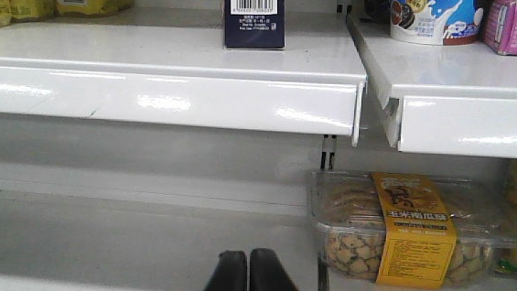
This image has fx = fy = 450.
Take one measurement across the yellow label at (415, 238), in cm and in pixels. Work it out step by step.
True span: about 14.9 cm
Edges: (413, 175), (417, 287)
Span in the image = sqrt((417 - 413)^2 + (287 - 175)^2) = 112 px
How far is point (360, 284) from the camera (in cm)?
55.1
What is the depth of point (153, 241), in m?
0.634
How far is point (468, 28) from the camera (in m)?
0.344
